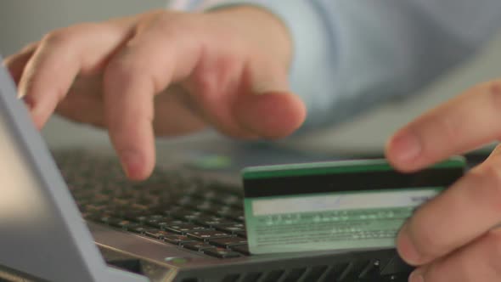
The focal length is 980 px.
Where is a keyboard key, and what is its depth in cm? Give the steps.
Position in the image: (207, 234)
Edges: (188, 234), (230, 234)
Span in pixels = 230 - 188 = 42 px
Real span ≈ 1.8 cm
Distance from the camera = focal length × real span / span in pixels = 980 × 1.8 / 42 = 42.0 cm
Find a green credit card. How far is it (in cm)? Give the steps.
Position in the image: (335, 203)
Edges: (245, 217), (463, 172)
Span in pixels = √((463 - 245)² + (217 - 172)²) = 223 px
Real span ≈ 8.5 cm
Distance from the camera = focal length × real span / span in pixels = 980 × 8.5 / 223 = 37.4 cm
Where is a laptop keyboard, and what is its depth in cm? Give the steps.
Position in the image: (158, 205)
Edges: (63, 175), (244, 233)
Span in pixels = √((244 - 63)² + (233 - 175)²) = 190 px
Real span ≈ 9.7 cm
Distance from the camera = focal length × real span / span in pixels = 980 × 9.7 / 190 = 50.0 cm
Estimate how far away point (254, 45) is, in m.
0.571
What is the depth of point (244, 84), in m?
0.560
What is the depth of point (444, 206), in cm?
37.4
